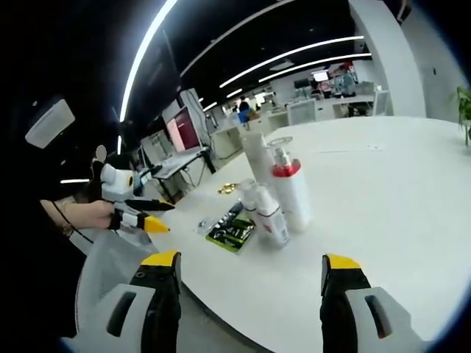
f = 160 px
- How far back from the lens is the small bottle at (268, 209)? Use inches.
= 8.4
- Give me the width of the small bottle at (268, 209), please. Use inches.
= 1.3
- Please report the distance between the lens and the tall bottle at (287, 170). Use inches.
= 8.4
